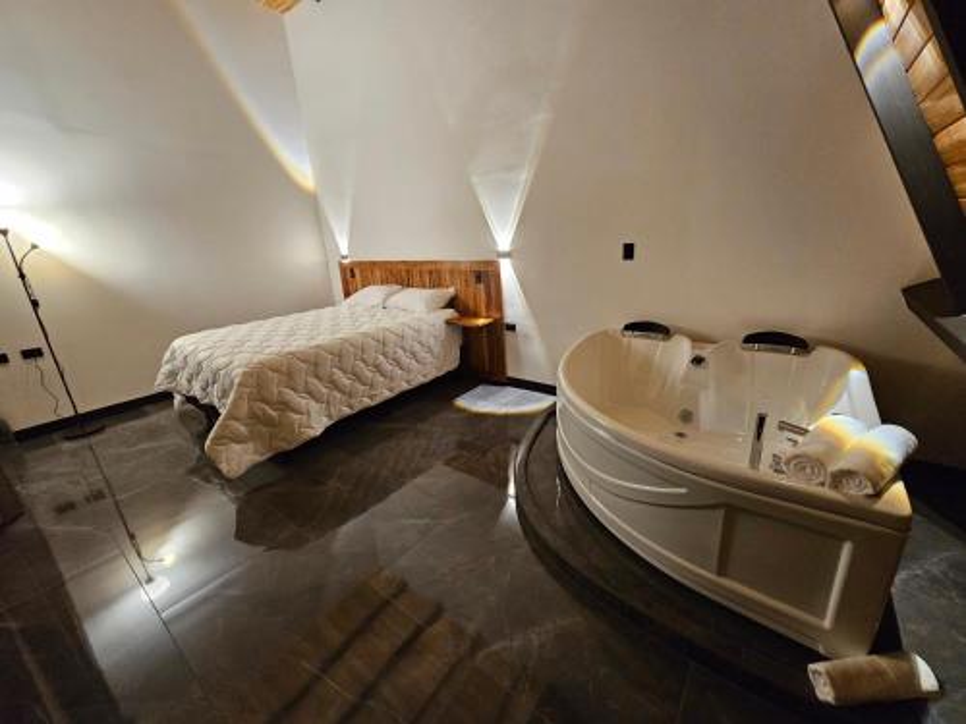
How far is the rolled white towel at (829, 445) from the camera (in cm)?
113.0
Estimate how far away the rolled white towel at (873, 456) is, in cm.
101.7
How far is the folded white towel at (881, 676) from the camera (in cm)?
101.8
